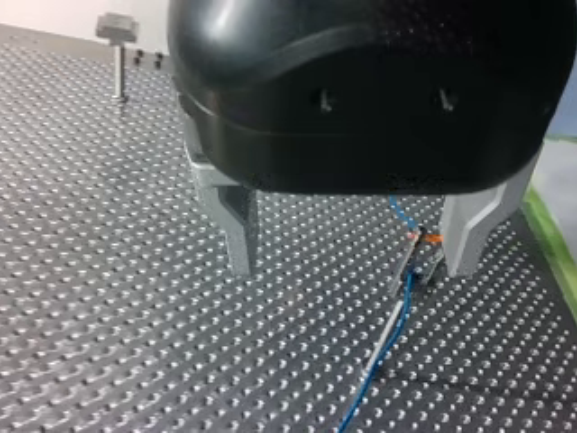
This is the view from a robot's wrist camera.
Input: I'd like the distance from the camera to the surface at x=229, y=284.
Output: About 20.7 inches
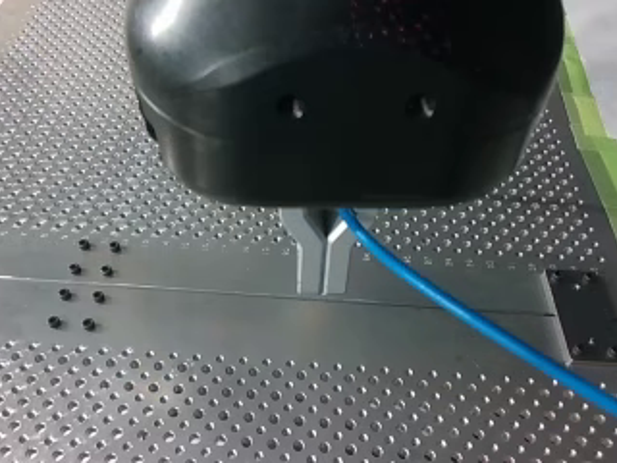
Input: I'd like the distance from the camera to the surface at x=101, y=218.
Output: About 23.2 inches
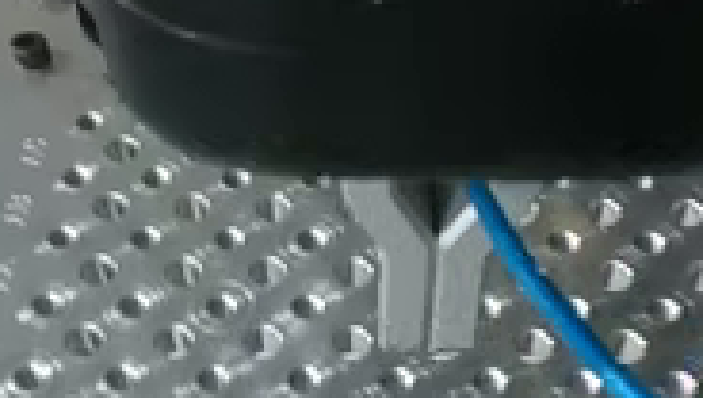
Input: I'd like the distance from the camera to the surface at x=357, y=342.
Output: About 10.2 inches
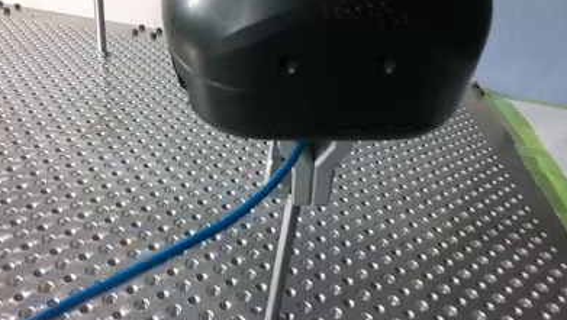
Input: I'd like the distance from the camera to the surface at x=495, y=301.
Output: About 12.4 inches
